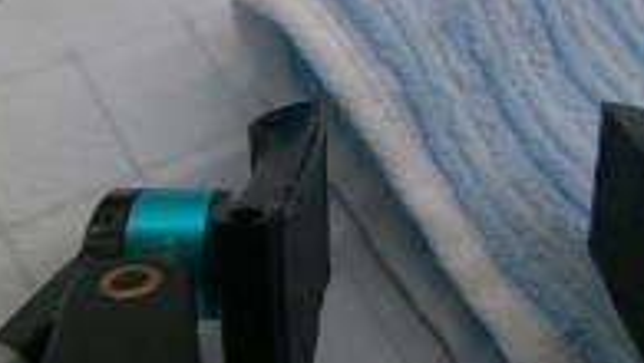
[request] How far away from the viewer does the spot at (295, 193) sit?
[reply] About 7.5 cm
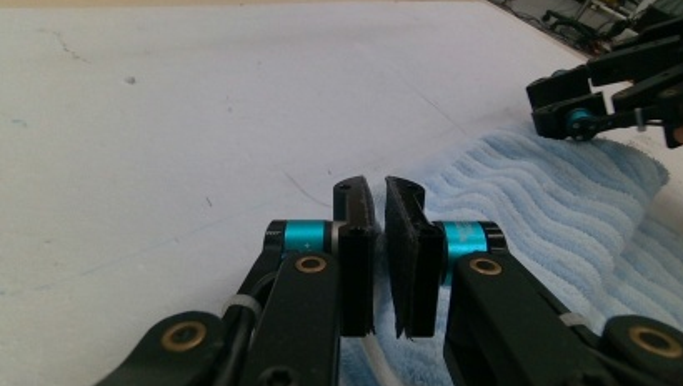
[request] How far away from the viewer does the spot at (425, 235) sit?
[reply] About 7.7 cm
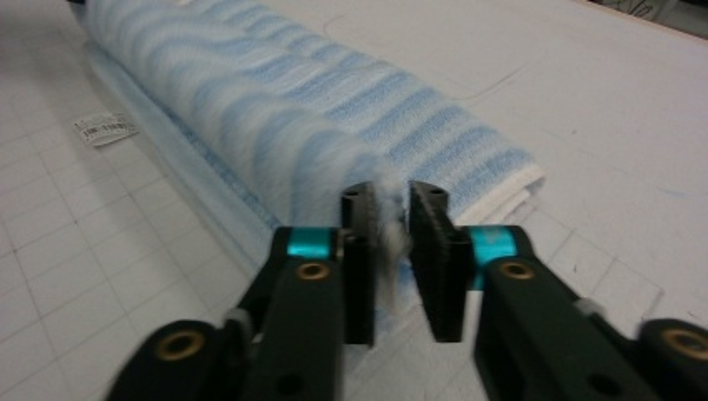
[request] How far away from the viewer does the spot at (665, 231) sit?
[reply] About 16.9 cm
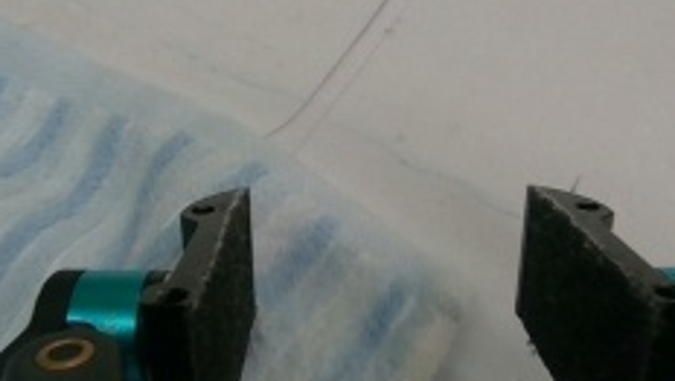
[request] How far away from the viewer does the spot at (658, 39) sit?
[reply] About 14.7 cm
